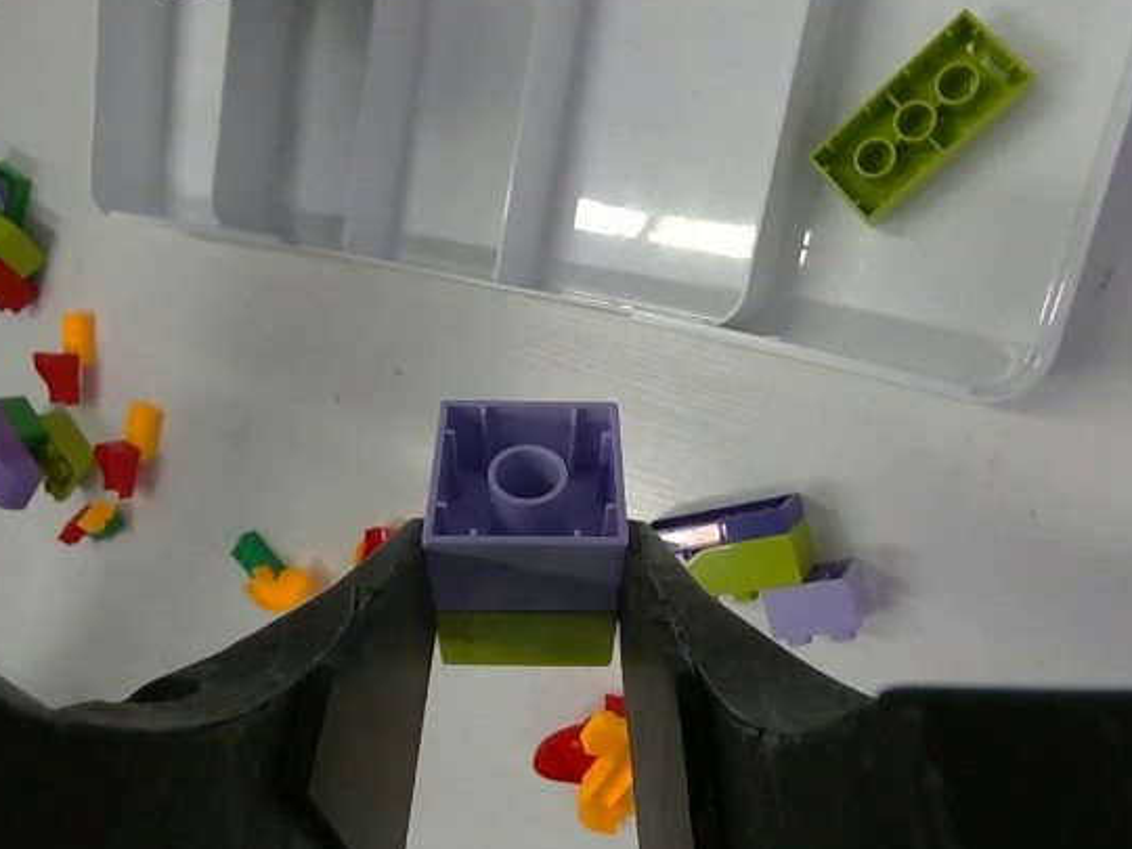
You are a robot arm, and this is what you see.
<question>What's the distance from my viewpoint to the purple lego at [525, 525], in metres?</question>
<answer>0.135 m</answer>
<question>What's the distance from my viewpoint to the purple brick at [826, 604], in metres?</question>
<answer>0.294 m</answer>
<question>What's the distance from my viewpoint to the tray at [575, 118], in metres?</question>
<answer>0.343 m</answer>
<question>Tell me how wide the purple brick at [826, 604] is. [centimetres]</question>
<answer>2.2 cm</answer>
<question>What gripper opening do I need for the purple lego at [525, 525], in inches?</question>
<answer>1.2 in</answer>
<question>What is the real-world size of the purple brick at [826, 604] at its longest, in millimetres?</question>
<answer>36 mm</answer>
